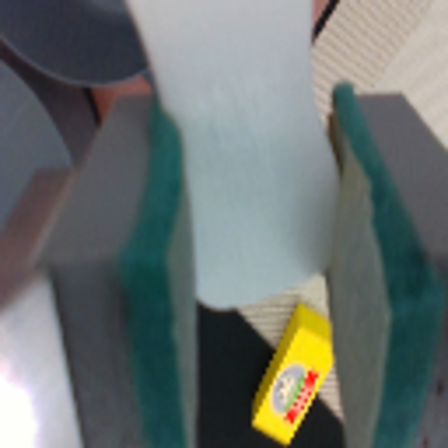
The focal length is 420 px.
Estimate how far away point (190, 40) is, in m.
0.066
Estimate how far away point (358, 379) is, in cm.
6.5
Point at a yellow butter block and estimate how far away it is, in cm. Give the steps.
Location: (302, 362)
Endpoints: (270, 362), (320, 387)
Size in the image = √((320 - 270)² + (387 - 362)²) = 56 px
True size ≈ 4.6 cm
Depth = focal length · true size / size in the image = 420 · 4.6 / 56 = 34.5 cm
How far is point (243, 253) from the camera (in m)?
0.076
